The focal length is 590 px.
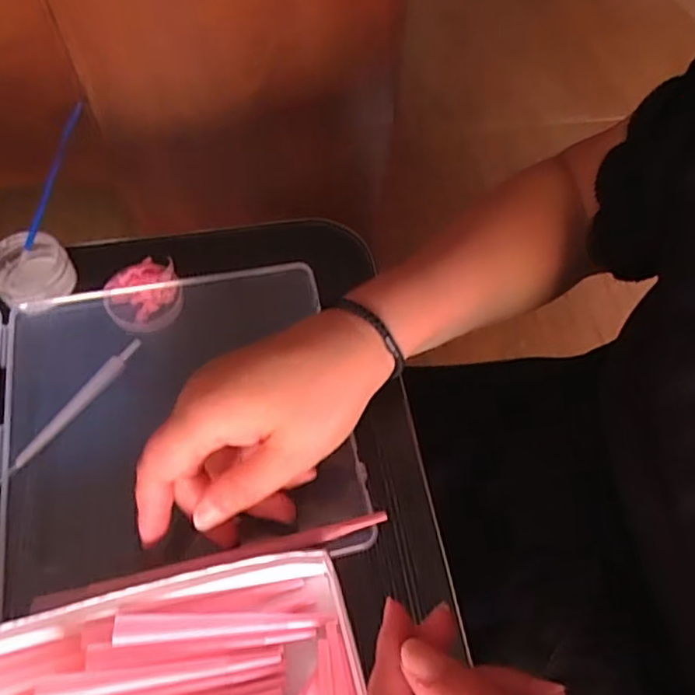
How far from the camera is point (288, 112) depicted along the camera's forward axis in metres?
0.713

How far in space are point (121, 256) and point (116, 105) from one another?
306 millimetres

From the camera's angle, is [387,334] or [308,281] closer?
[387,334]

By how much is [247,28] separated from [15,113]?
297 mm

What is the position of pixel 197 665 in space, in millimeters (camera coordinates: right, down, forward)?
(-72, 152, 281)

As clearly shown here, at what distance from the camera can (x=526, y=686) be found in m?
0.218

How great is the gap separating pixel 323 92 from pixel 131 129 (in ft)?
0.766

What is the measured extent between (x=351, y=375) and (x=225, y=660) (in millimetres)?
151

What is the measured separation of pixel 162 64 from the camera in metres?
0.629

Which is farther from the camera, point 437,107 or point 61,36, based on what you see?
point 437,107

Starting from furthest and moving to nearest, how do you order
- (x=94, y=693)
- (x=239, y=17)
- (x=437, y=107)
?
(x=437, y=107) > (x=239, y=17) > (x=94, y=693)

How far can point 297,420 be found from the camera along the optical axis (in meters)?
0.275

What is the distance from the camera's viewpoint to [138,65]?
2.055 ft

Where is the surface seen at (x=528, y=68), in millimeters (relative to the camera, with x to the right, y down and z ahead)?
(475, -732, 1547)

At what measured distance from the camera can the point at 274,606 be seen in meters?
0.304

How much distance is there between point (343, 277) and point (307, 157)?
1.140 feet

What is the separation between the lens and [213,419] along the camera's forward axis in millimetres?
271

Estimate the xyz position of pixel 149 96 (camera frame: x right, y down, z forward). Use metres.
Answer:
(-0.224, -0.285, 0.666)

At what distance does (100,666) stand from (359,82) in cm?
63.6

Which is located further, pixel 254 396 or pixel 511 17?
pixel 511 17

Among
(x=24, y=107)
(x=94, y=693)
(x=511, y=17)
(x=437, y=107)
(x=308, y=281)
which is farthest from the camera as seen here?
(x=511, y=17)

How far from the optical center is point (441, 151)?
129.5cm

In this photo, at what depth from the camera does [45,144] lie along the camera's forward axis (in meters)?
0.718
